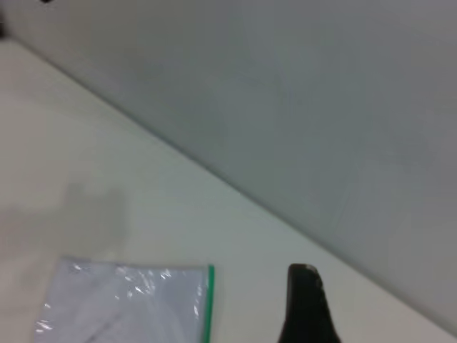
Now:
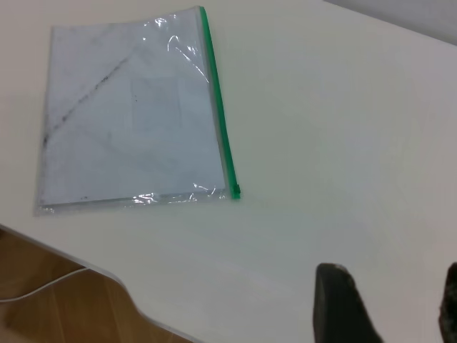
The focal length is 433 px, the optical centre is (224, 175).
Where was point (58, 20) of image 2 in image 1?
[66, 247]
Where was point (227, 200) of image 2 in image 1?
out of view
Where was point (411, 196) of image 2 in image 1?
out of view
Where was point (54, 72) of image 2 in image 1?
[40, 318]
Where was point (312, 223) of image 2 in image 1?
out of view
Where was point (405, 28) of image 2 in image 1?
[429, 325]
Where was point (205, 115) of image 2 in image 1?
out of view
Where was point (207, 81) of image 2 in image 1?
out of view
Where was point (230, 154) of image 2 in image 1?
out of view
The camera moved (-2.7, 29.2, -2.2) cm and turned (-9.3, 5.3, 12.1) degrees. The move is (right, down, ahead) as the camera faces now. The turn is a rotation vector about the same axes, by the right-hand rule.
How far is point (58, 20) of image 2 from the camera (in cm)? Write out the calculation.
In image 1: (66, 247)
Lens distortion: small
With the camera's turn undone = (66, 247) rotated by (9.3, -5.3, -12.1) degrees = (35, 214)
Disparity in y = 214 − 20 = 194 px
Pixels from centre = 214 − 175 = 39 px
Depth = (focal length × move down − pixels from centre × move ahead) / disparity = (433 × 29.2 − 39 × (-2.2)) / 194 = (12643.6 − (-85.8)) / 194 = 12729.4 / 194 = 65.6 cm
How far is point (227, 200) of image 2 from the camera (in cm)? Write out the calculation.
In image 1: out of view, so can't triangulate
Depth by eye ≈ 52.8 cm
